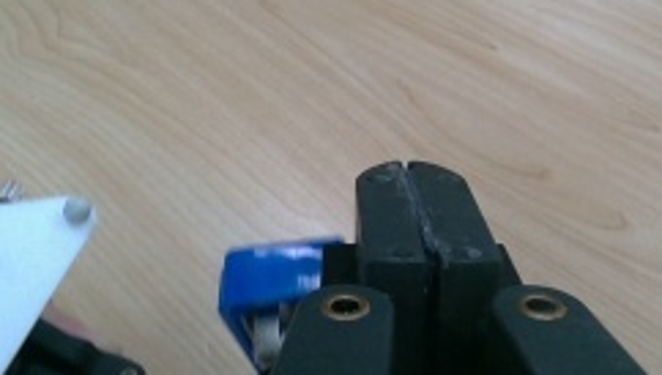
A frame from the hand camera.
**Please report the distance between the lens and the spot at [332, 64].
A: 573 millimetres
B: 342 millimetres**
B: 342 millimetres

**Estimate the camera's range to the spot at [337, 69].
A: 339 millimetres
B: 659 millimetres**
A: 339 millimetres

**Give the depth of the spot at [452, 138] relative to the camera.
A: 509 millimetres
B: 300 millimetres
C: 177 millimetres**
B: 300 millimetres

**The spot at [337, 69] to the spot at [17, 146], how far?
A: 505 millimetres
B: 177 millimetres
C: 299 millimetres**
B: 177 millimetres

**Which sits closer to the camera, the spot at [165, 269] or the spot at [436, 291], in this frame?
A: the spot at [436, 291]
B: the spot at [165, 269]**
A: the spot at [436, 291]

**the depth at the spot at [17, 146]?
A: 892 millimetres
B: 538 millimetres
C: 324 millimetres
D: 1480 millimetres**
C: 324 millimetres

**Estimate the camera's range to the spot at [543, 228].
A: 262 millimetres
B: 556 millimetres**
A: 262 millimetres

**Find the real distance, not the image one, between the spot at [436, 291] and the spot at [165, 269].
A: 211 millimetres
B: 98 millimetres
C: 144 millimetres
D: 67 millimetres**
A: 211 millimetres

